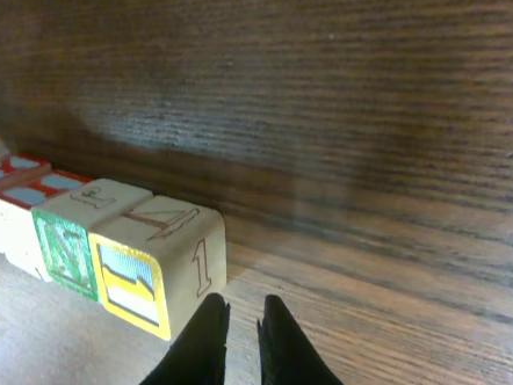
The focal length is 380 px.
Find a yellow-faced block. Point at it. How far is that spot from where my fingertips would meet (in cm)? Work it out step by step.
Where the fingertips would meet: at (240, 313), depth ≈ 9.5 cm
Yellow-faced block: at (158, 247), depth ≈ 10.5 cm
Forward = object depth - fingertip depth = 10.5 - 9.5 = 1.0 cm
Right of the fingertips ≈ -2.3 cm
Down from the fingertips ≈ -1.5 cm
Straight-line distance = √(forward² + right² + down²) = √(1.0² + (-2.3)² + (-1.5)²) = 2.9 cm
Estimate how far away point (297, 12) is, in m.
0.090
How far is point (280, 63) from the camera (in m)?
0.097
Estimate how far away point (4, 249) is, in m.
0.149
